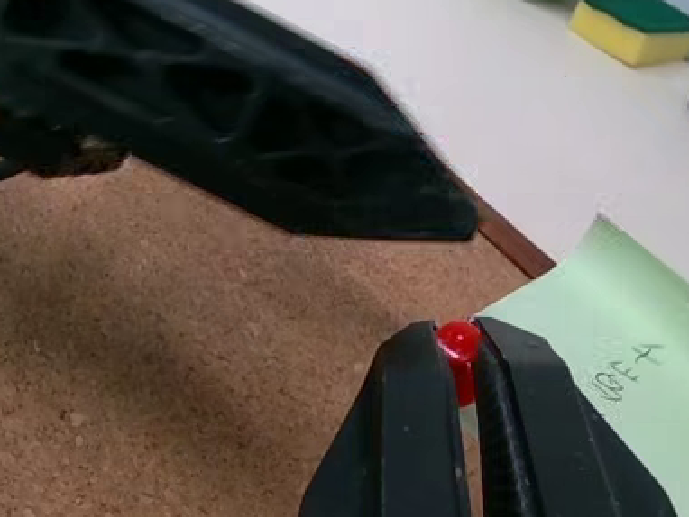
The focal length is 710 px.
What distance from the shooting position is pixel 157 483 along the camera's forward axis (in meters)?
0.18

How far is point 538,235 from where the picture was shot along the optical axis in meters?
0.33

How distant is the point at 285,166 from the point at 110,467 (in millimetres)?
110

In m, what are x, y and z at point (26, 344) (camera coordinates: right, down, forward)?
(-0.091, 0.025, 0.208)

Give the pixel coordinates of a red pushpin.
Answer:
(459,346)

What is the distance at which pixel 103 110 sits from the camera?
0.12 metres

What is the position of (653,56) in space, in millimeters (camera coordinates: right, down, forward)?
(258, -168, 579)

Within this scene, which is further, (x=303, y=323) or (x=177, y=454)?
(x=303, y=323)

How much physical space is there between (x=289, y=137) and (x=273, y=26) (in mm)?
19

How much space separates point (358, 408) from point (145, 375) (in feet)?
0.48

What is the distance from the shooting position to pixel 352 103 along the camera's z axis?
0.11 meters

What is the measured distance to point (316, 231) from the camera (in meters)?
0.12

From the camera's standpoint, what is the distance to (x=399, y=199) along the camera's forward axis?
0.12 meters

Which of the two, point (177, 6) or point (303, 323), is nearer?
point (177, 6)

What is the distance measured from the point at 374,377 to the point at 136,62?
0.07 meters

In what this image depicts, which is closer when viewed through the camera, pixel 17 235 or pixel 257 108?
pixel 257 108

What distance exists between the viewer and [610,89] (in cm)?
51.1

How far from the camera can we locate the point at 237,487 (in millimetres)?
189
